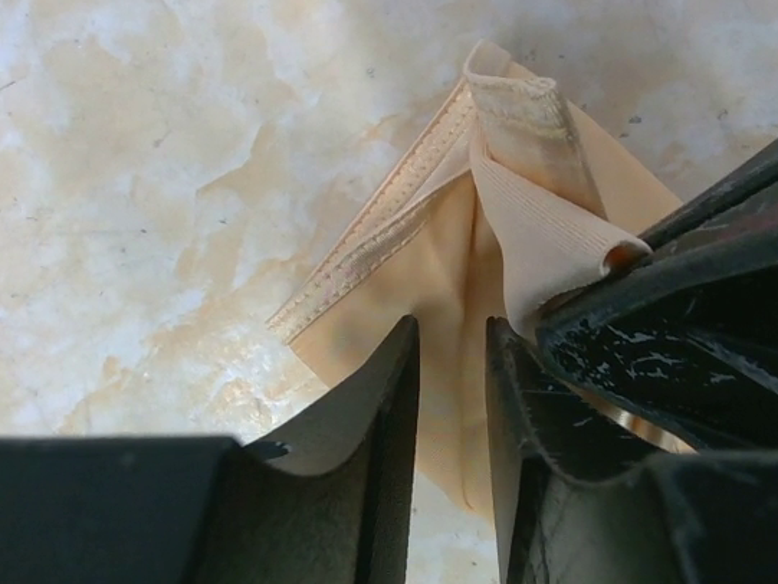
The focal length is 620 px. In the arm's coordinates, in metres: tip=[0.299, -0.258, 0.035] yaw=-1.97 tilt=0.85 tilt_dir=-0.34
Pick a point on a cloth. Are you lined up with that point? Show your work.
Cloth: at (512, 206)
Where the gripper would land, going straight down: (454, 330)
Error right in the image ≈ 0.013 m
Error up in the image ≈ 0.029 m
Image right, in the arm's axes = (cos(yaw), sin(yaw)) = (cos(-1.97), sin(-1.97)) = (-0.389, -0.921)
Image up, in the arm's axes = (-sin(yaw), cos(yaw)) = (0.921, -0.389)
Move = error right * image right + error up * image up = 0.013 * (-0.389, -0.921) + 0.029 * (0.921, -0.389) = (0.022, -0.023) m
Goal = tip + move = (0.299, -0.258) + (0.022, -0.023) = (0.321, -0.281) m
Length of the move = sqrt(0.022^2 + (-0.023)^2) = 0.032 m
Lined up (within 0.02 m)? 0.032 >= 0.02, so no
